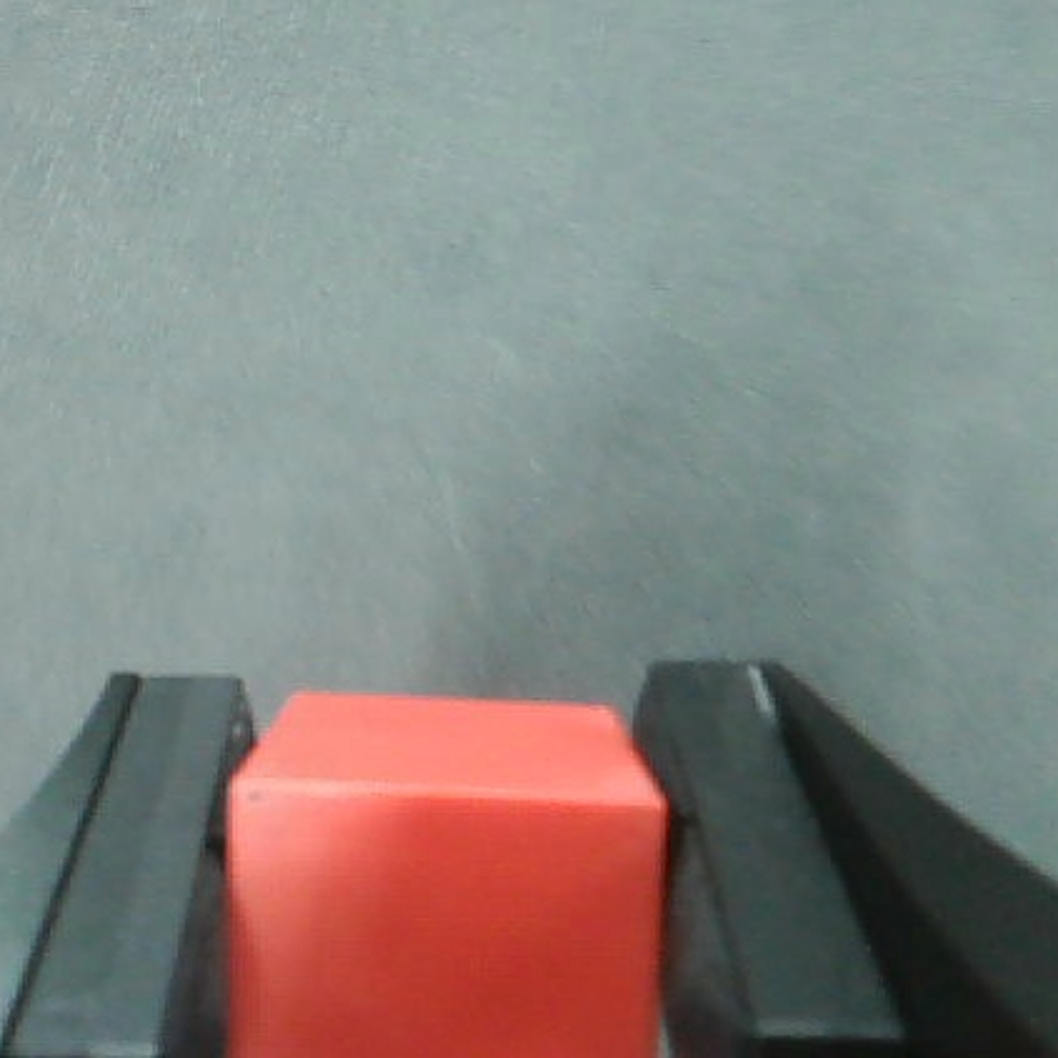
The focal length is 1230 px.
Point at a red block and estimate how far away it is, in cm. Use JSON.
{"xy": [448, 859], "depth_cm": 9.6}
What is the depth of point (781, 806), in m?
0.092
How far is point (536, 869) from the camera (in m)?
0.096
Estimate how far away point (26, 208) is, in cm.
33.0
